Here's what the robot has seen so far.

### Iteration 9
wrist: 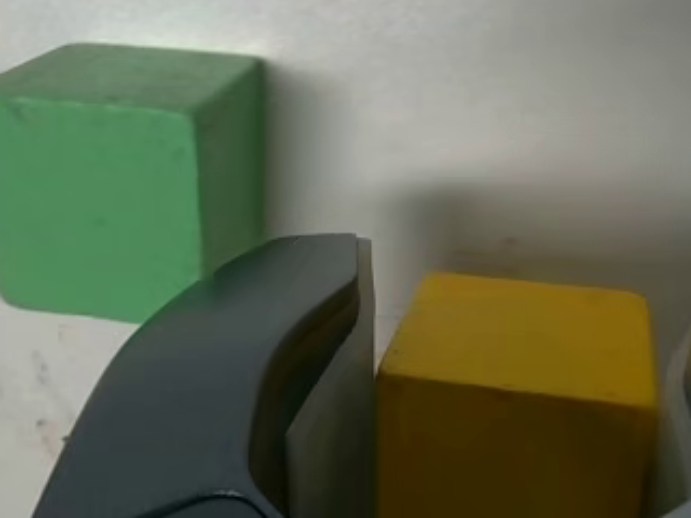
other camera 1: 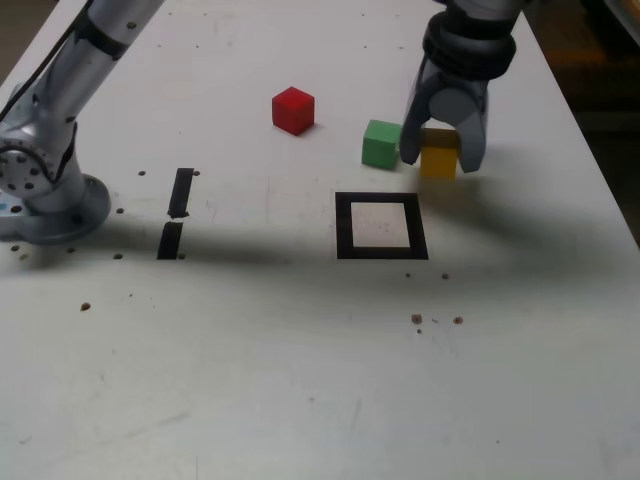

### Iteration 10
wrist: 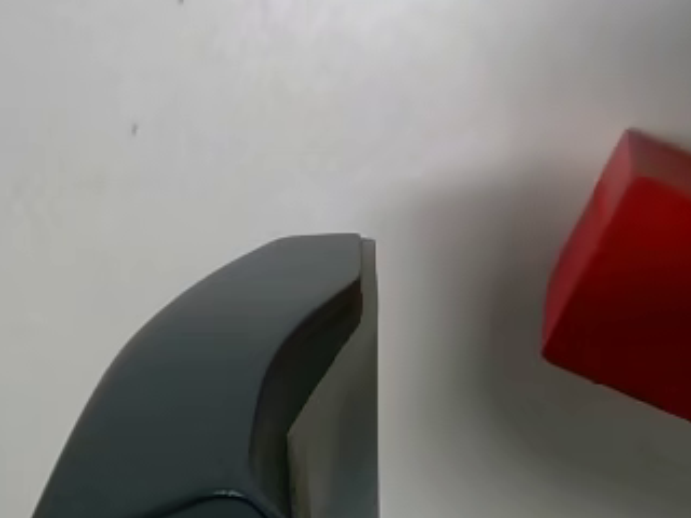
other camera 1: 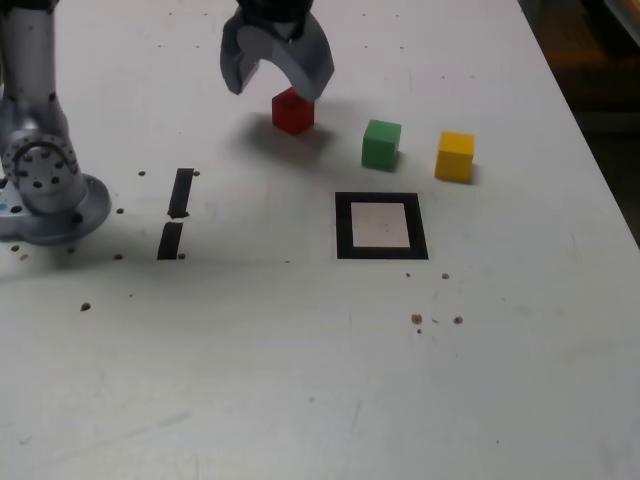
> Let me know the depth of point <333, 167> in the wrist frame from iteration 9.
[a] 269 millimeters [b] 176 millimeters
b
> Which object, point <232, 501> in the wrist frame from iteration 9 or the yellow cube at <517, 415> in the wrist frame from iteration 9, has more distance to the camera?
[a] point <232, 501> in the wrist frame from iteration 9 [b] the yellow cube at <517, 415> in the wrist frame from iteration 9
b
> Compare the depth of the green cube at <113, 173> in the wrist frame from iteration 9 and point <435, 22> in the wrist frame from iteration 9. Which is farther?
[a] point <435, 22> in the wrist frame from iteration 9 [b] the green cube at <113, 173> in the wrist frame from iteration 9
a
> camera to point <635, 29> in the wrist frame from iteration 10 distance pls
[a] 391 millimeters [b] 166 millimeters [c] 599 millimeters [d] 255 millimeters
b
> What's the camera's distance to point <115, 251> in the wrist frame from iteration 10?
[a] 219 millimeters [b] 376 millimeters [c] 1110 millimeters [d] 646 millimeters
a
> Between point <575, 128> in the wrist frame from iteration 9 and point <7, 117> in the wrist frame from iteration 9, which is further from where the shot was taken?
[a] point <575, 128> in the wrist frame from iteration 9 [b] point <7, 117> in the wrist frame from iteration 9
a
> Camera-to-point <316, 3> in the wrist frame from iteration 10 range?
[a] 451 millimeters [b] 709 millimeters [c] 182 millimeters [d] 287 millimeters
c
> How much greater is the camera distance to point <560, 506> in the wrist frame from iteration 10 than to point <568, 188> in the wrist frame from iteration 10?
29 millimeters
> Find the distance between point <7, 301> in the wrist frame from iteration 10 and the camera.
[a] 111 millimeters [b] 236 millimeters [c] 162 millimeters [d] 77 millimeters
b
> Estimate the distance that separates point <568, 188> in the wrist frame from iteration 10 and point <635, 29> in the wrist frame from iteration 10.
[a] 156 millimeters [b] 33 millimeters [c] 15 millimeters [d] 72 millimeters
b
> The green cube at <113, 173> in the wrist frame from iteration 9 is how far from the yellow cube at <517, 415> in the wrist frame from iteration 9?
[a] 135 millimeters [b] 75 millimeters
b
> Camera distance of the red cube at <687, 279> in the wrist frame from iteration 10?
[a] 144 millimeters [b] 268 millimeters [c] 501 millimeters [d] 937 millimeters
a
